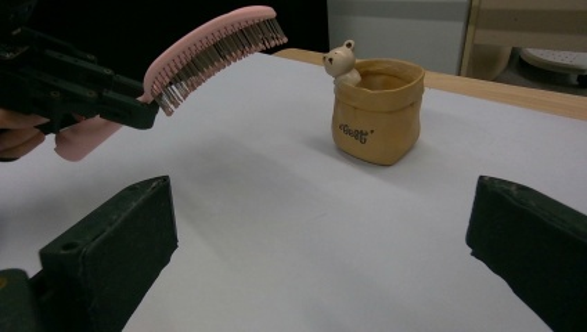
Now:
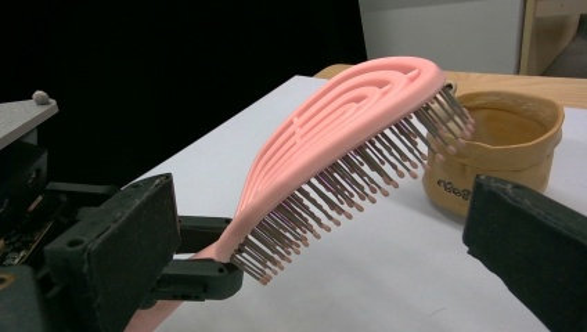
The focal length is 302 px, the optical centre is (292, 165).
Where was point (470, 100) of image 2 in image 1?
[371, 65]
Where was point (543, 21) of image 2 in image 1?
[480, 48]
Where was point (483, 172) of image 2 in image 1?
[368, 113]
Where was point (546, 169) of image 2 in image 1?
[411, 118]
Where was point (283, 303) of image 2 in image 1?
[201, 211]
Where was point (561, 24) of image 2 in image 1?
[495, 55]
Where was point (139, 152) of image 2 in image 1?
hidden
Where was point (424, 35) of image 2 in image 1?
[383, 43]
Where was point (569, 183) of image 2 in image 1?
[436, 140]
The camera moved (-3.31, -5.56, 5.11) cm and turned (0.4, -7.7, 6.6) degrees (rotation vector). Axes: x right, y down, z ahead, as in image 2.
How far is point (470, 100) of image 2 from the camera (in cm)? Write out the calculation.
In image 1: (371, 65)
Lens distortion: small
Corrected for the turn = (371, 65) rotated by (-0.4, 7.7, -6.6) degrees = (403, 52)
Shift in x = 403 − 470 = -67 px
Pixels from centre = 403 − 292 = 111 px
Depth = (focal length × move right − pixels from centre × move ahead) / shift = (302 × (-3.31) − 111 × 5.11) / (-67) = (-999.62 − 567.21) / (-67) = -1566.83 / (-67) = 23.4 cm
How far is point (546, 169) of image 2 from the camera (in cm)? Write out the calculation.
In image 1: (411, 118)
Lens distortion: small
Corrected for the turn = (411, 118) rotated by (-0.4, 7.7, -6.6) degrees = (454, 101)
Shift in x = 454 − 546 = -92 px
Pixels from centre = 454 − 292 = 162 px
Depth = (focal length × move right − pixels from centre × move ahead) / shift = (302 × (-3.31) − 162 × 5.11) / (-92) = (-999.62 − 827.82) / (-92) = -1827.44 / (-92) = 19.9 cm
